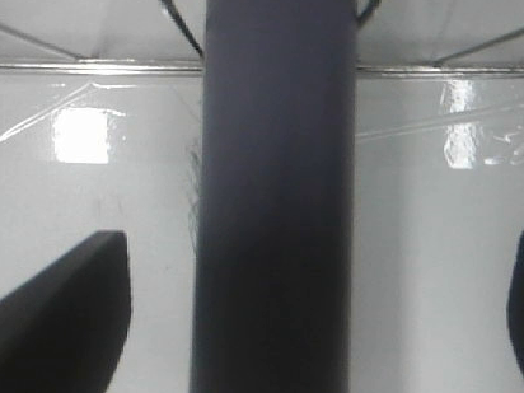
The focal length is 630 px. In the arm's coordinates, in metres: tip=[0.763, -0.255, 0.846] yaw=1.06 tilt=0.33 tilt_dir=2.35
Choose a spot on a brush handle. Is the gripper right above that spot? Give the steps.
Brush handle: pixel (279, 148)
Going straight down, the gripper lands at: (321, 278)
Offset right in the picture ≈ -0.009 m
Offset up in the picture ≈ 0.026 m
Picture right, in the arm's axes = (cos(yaw), sin(yaw)) = (cos(1.06), sin(1.06)) = (0.489, 0.872)
Picture up, in the arm's axes = (-sin(yaw), cos(yaw)) = (-0.872, 0.489)
Move = offset right × picture right + offset up × picture up = -0.009 × (0.489, 0.872) + 0.026 × (-0.872, 0.489) = (-0.027, 0.005) m
Goal = tip + move = (0.763, -0.255) + (-0.027, 0.005) = (0.736, -0.250) m
Length of the move = √((-0.027)² + 0.005²) = 0.027 m
Lined up (within 0.02 m)? 0.027 ≥ 0.02, so no
